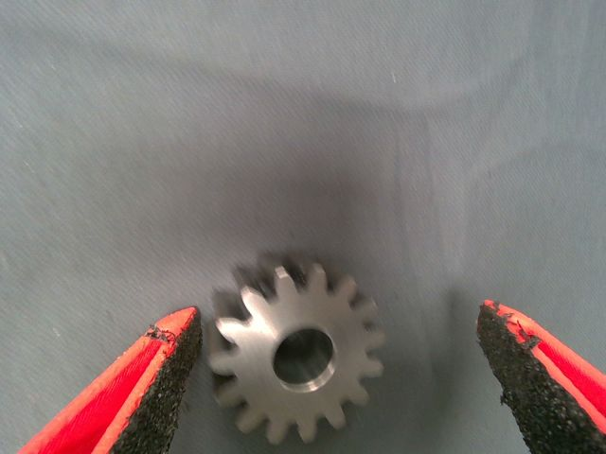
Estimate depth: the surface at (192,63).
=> 9.5 cm
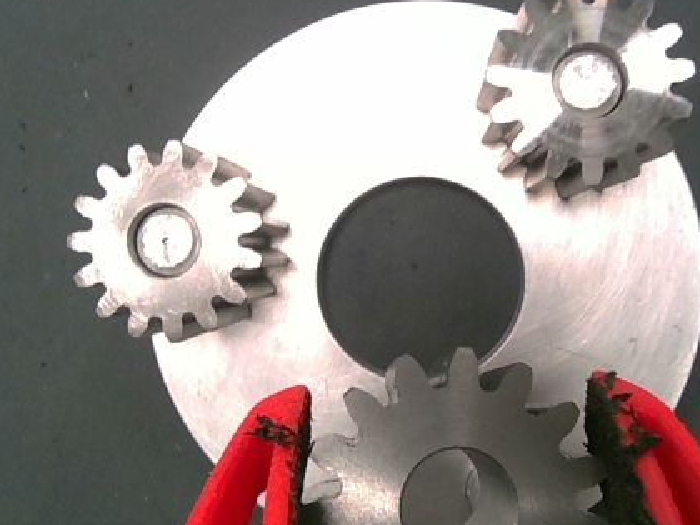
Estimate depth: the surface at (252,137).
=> 15.8 cm
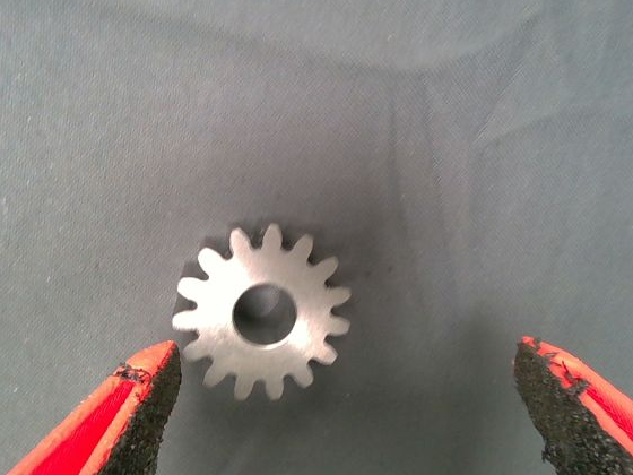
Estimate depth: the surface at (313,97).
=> 12.8 cm
